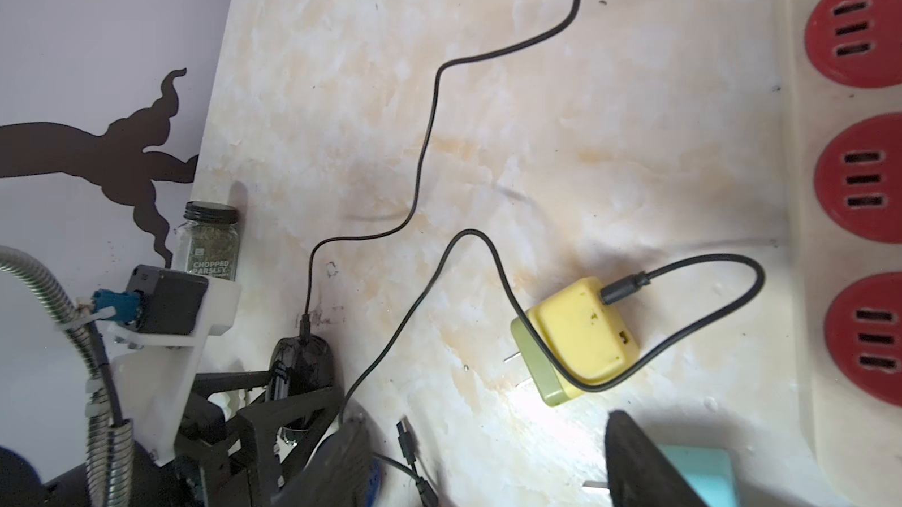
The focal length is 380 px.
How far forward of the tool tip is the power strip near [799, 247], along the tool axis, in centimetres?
5.0
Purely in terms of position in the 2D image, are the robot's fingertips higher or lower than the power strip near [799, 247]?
lower
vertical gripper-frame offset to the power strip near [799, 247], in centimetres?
up by 2.2
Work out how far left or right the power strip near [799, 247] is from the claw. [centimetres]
right by 10.6
